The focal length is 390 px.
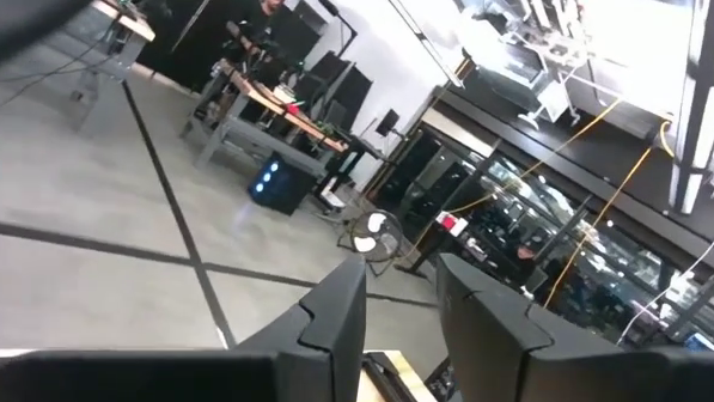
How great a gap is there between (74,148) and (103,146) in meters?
0.279

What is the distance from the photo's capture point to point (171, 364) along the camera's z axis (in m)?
0.035

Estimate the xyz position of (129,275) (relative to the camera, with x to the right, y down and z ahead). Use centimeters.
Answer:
(-119.1, 39.3, 204.8)

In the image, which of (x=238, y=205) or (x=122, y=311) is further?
(x=238, y=205)

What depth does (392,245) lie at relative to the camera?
4.643m

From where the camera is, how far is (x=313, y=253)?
12.848 feet

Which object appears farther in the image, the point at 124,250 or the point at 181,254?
the point at 181,254

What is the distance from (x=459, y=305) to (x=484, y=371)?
15mm

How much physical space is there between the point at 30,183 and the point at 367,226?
3.217 m

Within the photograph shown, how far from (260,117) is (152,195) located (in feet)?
4.744

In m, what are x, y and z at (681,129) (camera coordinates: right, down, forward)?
(2.145, -0.471, 2.477)

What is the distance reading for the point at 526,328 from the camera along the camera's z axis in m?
0.063

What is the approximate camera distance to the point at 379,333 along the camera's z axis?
10.467 ft

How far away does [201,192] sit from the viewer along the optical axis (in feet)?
11.284

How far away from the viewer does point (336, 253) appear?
4353 mm

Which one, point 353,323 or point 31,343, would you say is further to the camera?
point 31,343

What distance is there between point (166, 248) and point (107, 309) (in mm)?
720

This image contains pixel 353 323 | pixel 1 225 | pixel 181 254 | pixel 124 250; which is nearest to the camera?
pixel 353 323

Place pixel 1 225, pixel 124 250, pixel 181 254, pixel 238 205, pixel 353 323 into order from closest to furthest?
pixel 353 323 → pixel 1 225 → pixel 124 250 → pixel 181 254 → pixel 238 205

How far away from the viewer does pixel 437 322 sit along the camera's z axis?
4261mm

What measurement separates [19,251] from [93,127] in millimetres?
1750

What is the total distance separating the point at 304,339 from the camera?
0.202ft

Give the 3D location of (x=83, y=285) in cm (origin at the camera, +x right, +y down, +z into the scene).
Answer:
(-126.2, 39.0, 180.2)
